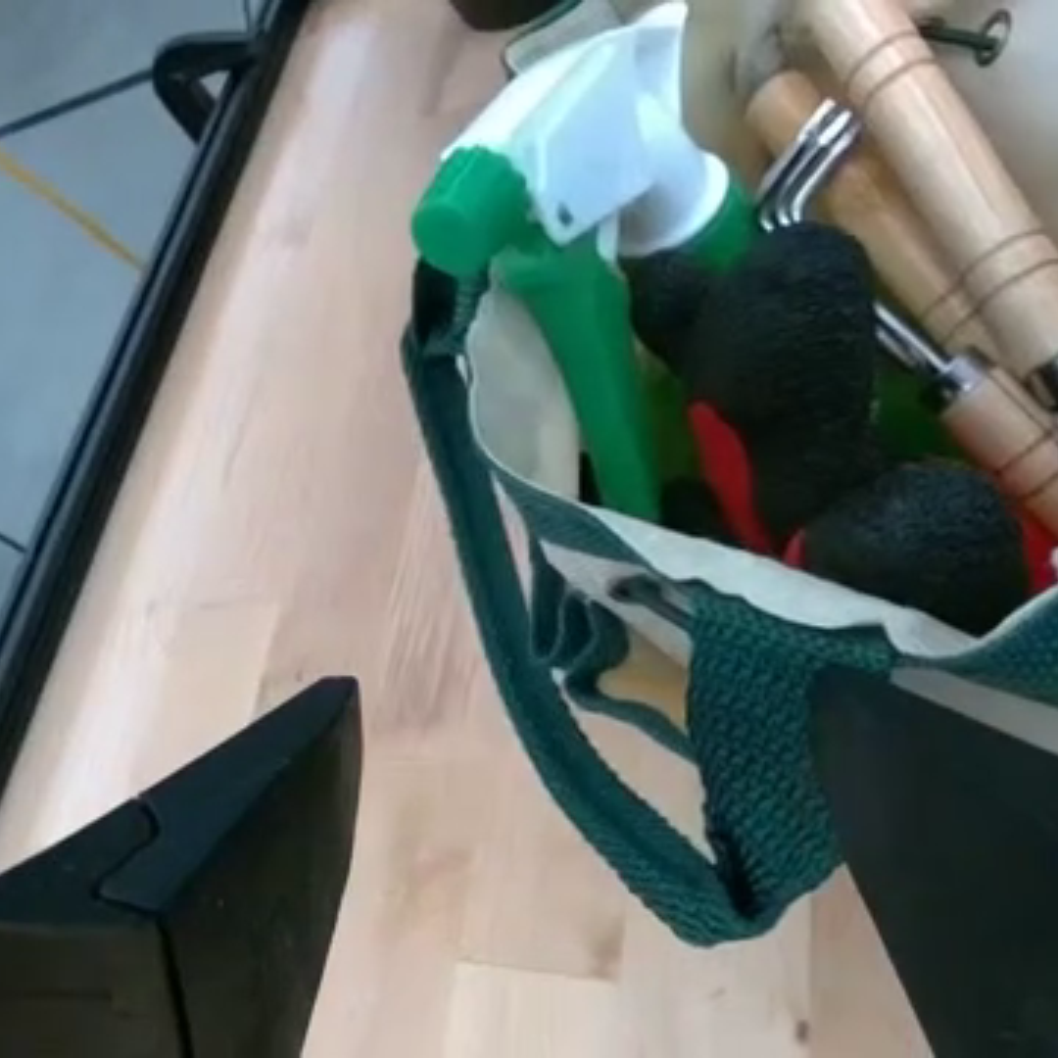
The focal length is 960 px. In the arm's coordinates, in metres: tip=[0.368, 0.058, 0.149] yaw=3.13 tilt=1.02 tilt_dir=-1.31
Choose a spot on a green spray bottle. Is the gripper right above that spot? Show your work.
Green spray bottle: at (568, 204)
Spot straight below the gripper: (665, 809)
Offset right in the image ≈ 0.005 m (as if seen from straight overhead; perspective puts the point's pixel left of the landing spot)
Offset up in the image ≈ 0.088 m
Image right, in the arm's axes = (cos(yaw), sin(yaw)) = (cos(3.13), sin(3.13)) = (-1.000, 0.012)
Image up, in the arm's axes = (-sin(yaw), cos(yaw)) = (-0.012, -1.000)
Move = offset right × image right + offset up × image up = 0.005 × (-1.000, 0.012) + 0.088 × (-0.012, -1.000) = (-0.006, -0.088) m
New position = tip + move = (0.368, 0.058) + (-0.006, -0.088) = (0.362, -0.030) m
Length of the move = √((-0.006)² + (-0.088)²) = 0.088 m
Lined up (within 0.02 m)? 0.088 ≥ 0.02, so no
